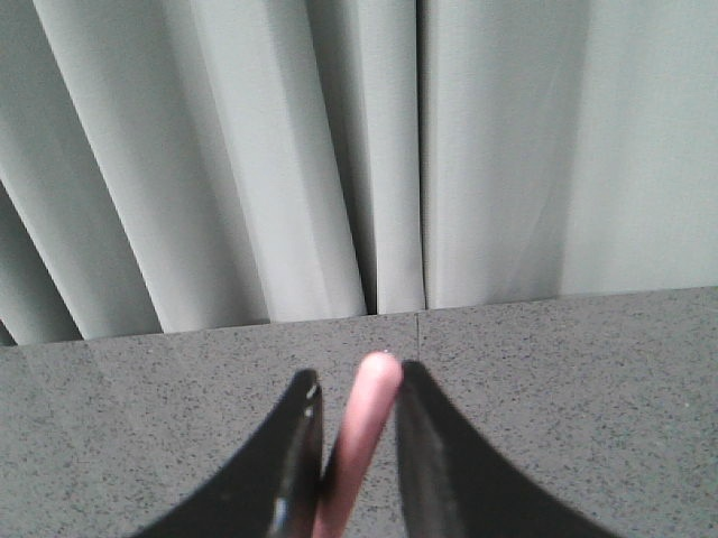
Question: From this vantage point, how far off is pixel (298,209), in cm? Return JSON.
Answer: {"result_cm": 42.8}

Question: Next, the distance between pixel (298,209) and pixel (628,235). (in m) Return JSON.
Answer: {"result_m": 0.264}

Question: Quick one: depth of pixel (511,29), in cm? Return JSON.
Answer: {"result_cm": 36.2}

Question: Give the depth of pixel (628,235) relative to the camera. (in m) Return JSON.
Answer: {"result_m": 0.446}

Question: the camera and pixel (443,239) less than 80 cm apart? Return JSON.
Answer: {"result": true}

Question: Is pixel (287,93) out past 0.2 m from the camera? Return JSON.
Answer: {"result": true}

